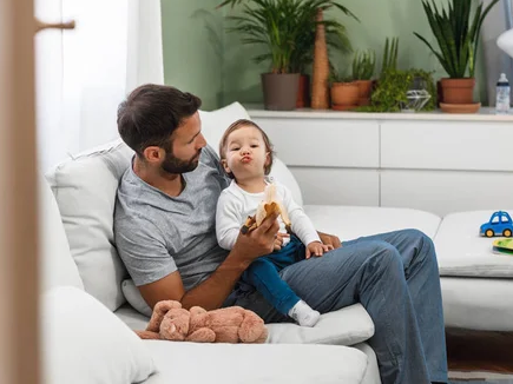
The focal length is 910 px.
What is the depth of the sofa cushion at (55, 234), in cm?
199.9
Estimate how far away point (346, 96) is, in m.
4.219
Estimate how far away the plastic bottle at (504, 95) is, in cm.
393.8
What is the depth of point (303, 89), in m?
4.418
